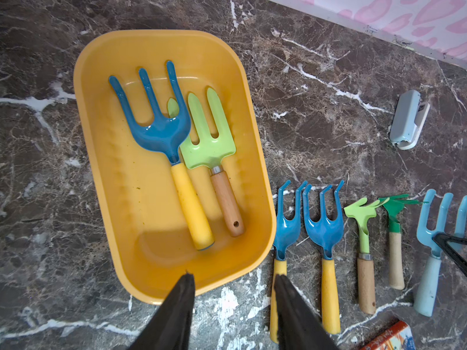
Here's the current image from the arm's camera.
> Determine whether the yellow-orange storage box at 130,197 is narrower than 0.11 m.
no
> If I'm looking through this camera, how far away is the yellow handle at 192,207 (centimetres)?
23.5 cm or so.
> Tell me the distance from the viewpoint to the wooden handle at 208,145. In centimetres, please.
25.7 cm from the camera.
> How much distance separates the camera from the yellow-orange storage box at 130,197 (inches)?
Estimated at 9.0 in.
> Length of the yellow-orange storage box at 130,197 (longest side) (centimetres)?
24.8 cm end to end.
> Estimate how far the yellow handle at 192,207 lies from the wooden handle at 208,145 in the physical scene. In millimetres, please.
Around 77 mm, point to point.
